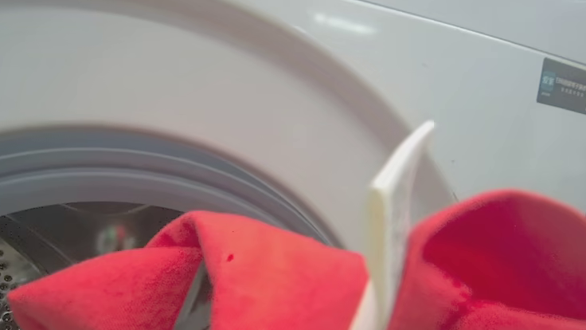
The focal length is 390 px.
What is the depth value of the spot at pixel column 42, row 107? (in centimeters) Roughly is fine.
About 13 centimeters.
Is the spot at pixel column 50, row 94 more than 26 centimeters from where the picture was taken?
No.
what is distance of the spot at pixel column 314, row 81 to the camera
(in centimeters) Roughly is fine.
About 17 centimeters.
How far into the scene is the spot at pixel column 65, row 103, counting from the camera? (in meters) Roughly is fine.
About 0.13 meters.
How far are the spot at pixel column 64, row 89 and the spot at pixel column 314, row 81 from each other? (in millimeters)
About 98 millimeters.
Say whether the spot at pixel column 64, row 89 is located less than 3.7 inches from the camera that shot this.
No.
